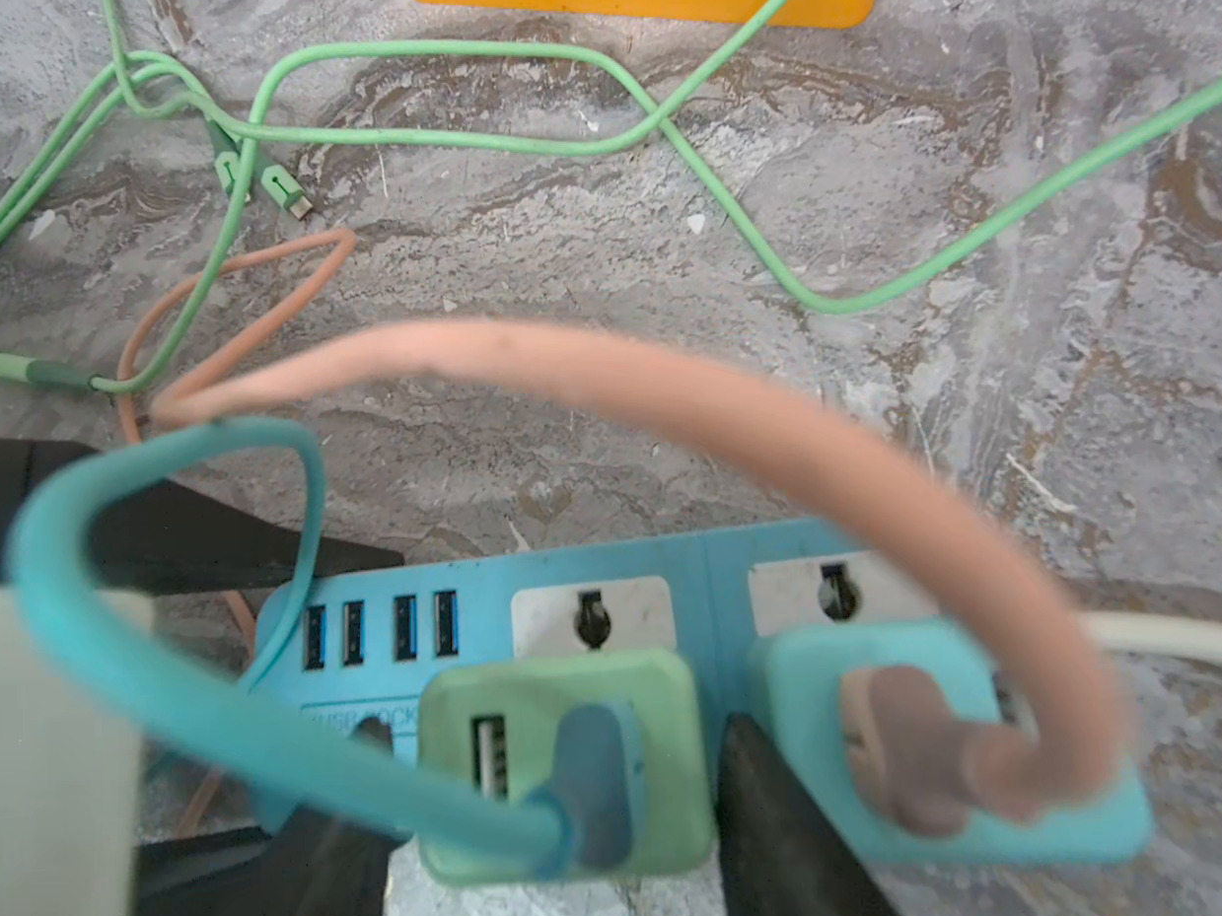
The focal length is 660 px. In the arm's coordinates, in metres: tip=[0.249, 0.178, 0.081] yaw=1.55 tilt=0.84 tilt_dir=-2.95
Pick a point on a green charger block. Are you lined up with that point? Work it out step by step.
Green charger block: pixel (535, 691)
Going straight down, the gripper lands at: (564, 754)
Error right in the image: about -0.003 m
Error up in the image: about 0.008 m
Image right, in the arm's axes = (cos(yaw), sin(yaw)) = (cos(1.55), sin(1.55)) = (0.021, 1.000)
Image up, in the arm's axes = (-sin(yaw), cos(yaw)) = (-1.000, 0.021)
Move = error right * image right + error up * image up = -0.003 * (0.021, 1.000) + 0.008 * (-1.000, 0.021) = (-0.008, -0.003) m
Goal = tip + move = (0.249, 0.178) + (-0.008, -0.003) = (0.241, 0.175) m
Length of the move = sqrt((-0.008)^2 + (-0.003)^2) = 0.009 m
Lined up (within 0.02 m)? 0.009 < 0.02, so yes
